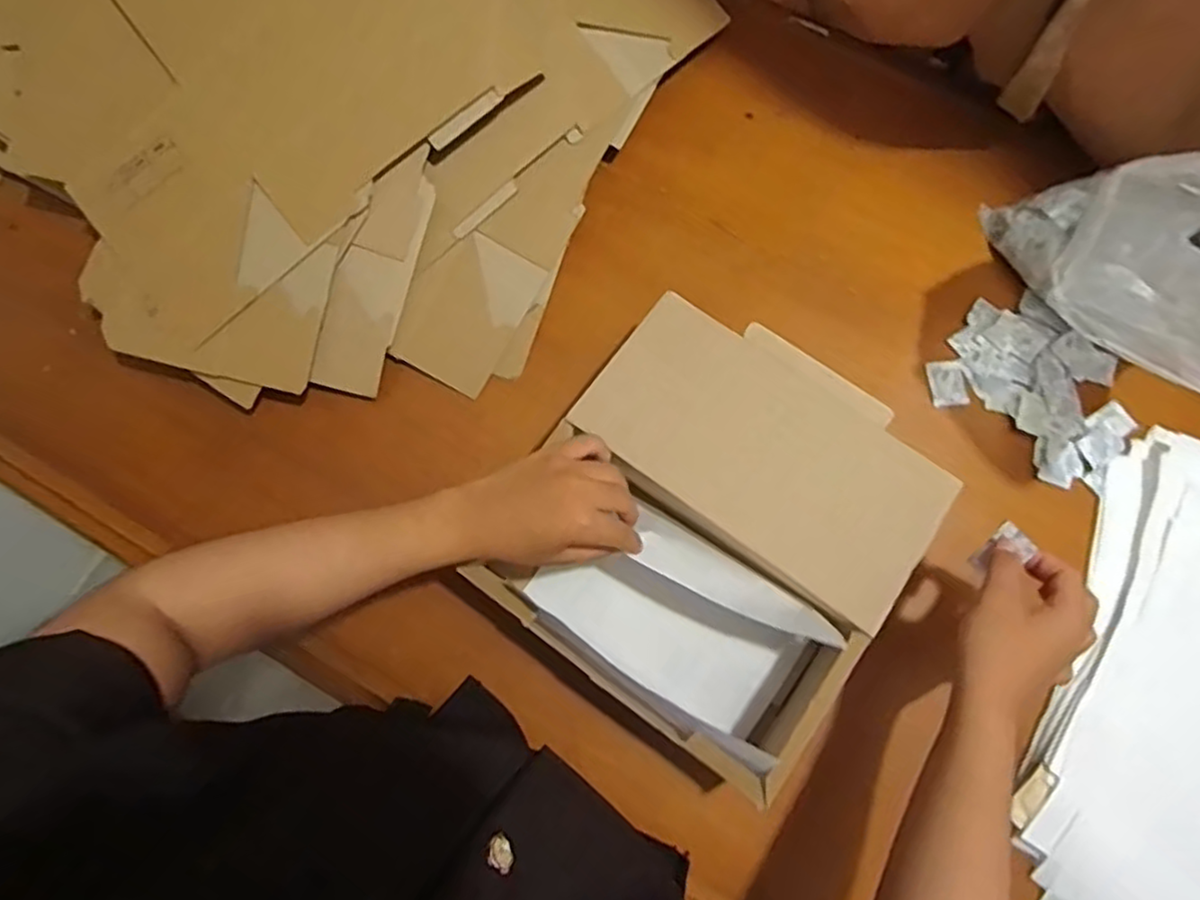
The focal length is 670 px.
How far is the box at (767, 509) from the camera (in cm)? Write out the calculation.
Edges: (830, 369), (611, 698)
Actual span ≈ 31.1 cm
Span in pixels = √((830 − 611)² + (698 − 369)²) = 395 px
Distance from the camera = focal length × actual span / span in pixels = 670 × 31.1 / 395 = 52.8 cm
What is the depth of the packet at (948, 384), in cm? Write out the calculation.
Edges: (943, 360), (951, 407)
Actual span ≈ 4.2 cm
Span in pixels = √((951 − 943)² + (407 − 360)²) = 48 px
Distance from the camera = focal length × actual span / span in pixels = 670 × 4.2 / 48 = 58.6 cm
